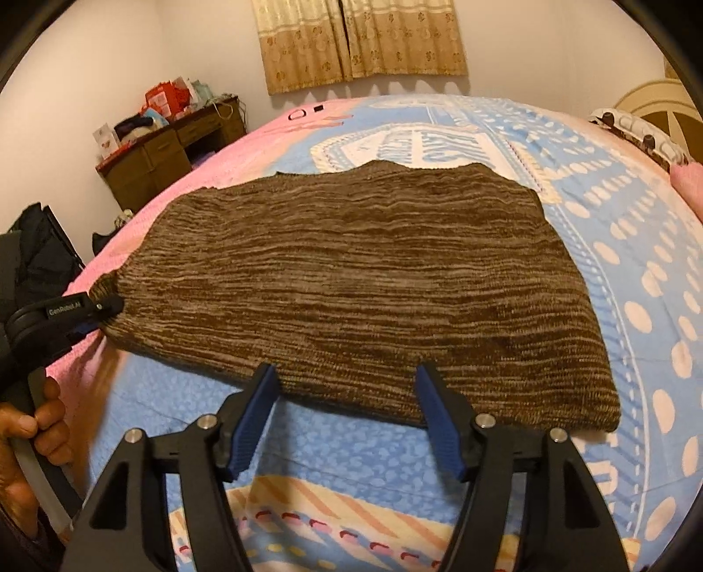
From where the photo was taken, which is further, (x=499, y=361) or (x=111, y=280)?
(x=111, y=280)

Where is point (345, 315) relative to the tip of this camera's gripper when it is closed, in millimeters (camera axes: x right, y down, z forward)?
(0, -29, 17)

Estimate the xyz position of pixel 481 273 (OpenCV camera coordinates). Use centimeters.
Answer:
(8.1, -1.6, 14.3)

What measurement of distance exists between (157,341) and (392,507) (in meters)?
0.18

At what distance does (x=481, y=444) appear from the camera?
65 mm

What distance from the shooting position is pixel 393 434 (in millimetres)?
109

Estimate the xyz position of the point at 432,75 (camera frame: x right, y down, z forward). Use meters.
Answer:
(0.662, -1.667, 1.400)

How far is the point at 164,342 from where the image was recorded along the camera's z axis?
15.8 cm

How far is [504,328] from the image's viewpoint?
0.387 ft

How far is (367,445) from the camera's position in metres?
0.11

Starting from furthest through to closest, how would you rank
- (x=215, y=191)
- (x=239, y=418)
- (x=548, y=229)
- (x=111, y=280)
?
(x=215, y=191), (x=111, y=280), (x=548, y=229), (x=239, y=418)

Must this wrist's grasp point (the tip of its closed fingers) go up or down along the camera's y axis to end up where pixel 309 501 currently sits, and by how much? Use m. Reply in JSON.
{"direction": "down", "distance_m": 0.051}

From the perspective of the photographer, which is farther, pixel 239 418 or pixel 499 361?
pixel 499 361

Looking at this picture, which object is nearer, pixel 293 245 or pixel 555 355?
pixel 555 355

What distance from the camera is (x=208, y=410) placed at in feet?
0.43

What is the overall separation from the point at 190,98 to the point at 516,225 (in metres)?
2.58

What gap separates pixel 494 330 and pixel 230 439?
0.12 meters

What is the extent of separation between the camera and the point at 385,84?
1.54m

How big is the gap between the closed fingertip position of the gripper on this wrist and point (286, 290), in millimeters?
67

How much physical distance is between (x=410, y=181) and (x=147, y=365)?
273 mm

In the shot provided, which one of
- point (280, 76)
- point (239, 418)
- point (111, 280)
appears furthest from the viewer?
point (280, 76)

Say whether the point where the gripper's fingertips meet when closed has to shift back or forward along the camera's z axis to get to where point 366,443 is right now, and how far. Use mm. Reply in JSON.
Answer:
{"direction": "back", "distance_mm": 20}

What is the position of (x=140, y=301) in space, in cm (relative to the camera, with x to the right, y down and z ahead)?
(-18.1, 0.0, 19.3)

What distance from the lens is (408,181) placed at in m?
0.23

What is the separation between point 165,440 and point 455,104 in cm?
100.3

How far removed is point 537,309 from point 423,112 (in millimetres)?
672

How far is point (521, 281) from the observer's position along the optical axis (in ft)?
0.41
